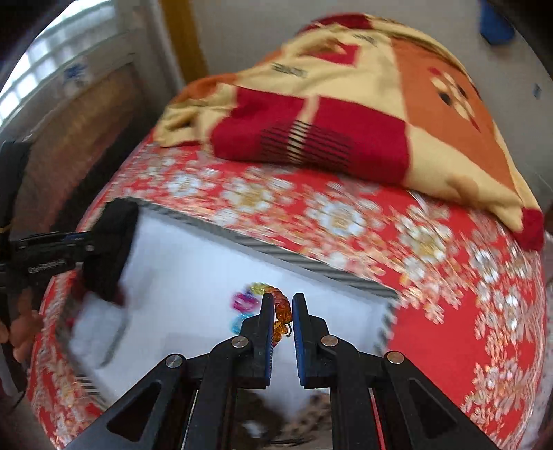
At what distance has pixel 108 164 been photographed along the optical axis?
0.381 m

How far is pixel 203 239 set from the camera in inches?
8.80

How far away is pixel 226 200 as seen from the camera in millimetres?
251

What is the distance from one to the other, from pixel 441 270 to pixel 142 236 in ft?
1.182

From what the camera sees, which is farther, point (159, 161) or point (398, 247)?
point (159, 161)

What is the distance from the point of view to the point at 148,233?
9.30 inches

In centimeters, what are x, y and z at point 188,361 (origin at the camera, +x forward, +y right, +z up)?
(6.4, -3.3, -4.2)

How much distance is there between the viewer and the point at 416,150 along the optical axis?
0.662ft

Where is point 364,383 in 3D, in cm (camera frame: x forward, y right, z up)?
(5.0, 2.6, -4.1)

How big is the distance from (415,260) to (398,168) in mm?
108

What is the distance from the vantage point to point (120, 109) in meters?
0.342

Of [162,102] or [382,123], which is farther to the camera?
[162,102]

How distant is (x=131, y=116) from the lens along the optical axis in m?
0.387

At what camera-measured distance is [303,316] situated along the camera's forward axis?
0.301 feet

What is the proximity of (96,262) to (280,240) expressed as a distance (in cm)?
19.1

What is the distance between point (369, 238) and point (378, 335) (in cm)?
10.3

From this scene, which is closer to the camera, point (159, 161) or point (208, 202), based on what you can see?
point (208, 202)
